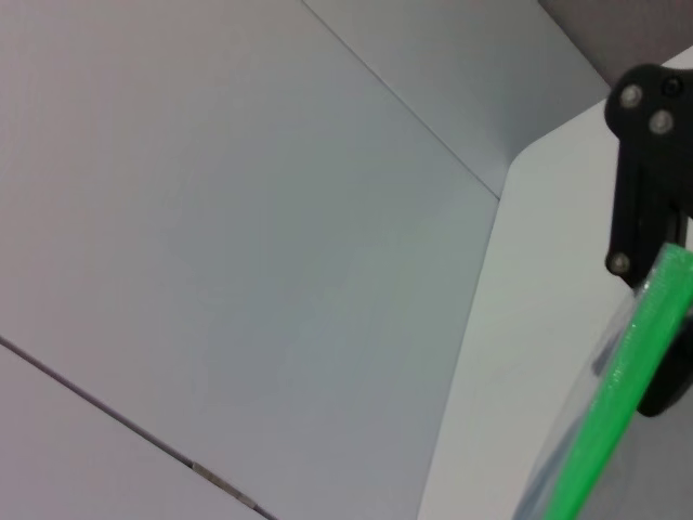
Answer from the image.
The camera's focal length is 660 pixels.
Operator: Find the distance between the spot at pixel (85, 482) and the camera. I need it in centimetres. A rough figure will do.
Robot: ~33 cm
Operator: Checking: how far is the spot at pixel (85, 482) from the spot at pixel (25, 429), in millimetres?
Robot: ~39 mm
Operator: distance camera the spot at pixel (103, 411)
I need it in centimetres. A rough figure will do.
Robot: ~35 cm
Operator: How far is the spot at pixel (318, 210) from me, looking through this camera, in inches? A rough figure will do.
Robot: ~19 in
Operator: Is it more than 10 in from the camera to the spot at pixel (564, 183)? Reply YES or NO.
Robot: YES
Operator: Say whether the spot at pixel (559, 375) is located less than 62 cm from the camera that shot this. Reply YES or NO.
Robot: YES
